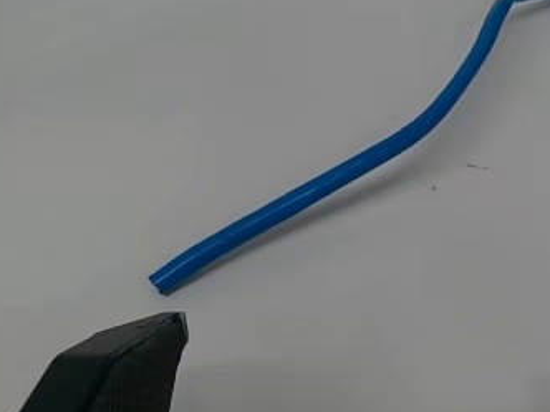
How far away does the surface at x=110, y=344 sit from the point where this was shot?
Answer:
8.3 cm.
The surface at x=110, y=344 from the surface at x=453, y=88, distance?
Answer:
12.5 cm.
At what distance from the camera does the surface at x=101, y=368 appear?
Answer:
7.4 cm.
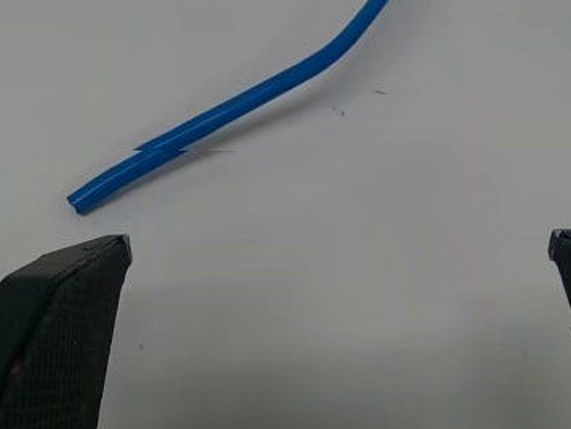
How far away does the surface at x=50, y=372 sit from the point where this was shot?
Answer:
7.0 cm.
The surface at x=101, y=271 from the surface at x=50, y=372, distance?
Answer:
2.2 cm.
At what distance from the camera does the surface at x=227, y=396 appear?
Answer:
11.9 cm.
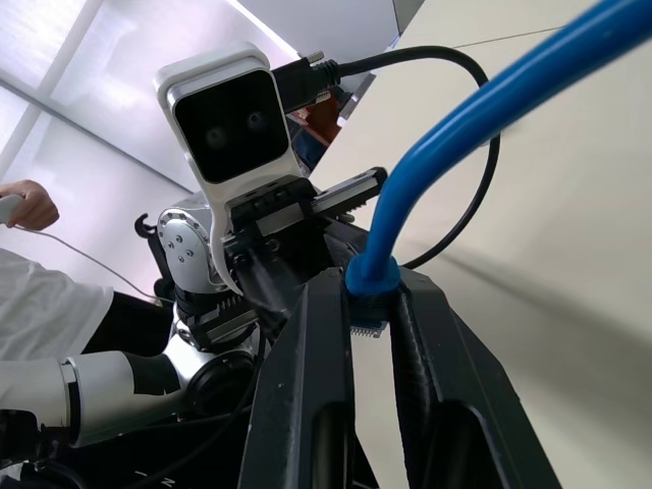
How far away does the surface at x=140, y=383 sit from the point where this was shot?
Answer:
30.8 cm.
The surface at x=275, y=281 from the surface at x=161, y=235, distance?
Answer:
17.1 cm.
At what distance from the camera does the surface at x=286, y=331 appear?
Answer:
7.1 cm.
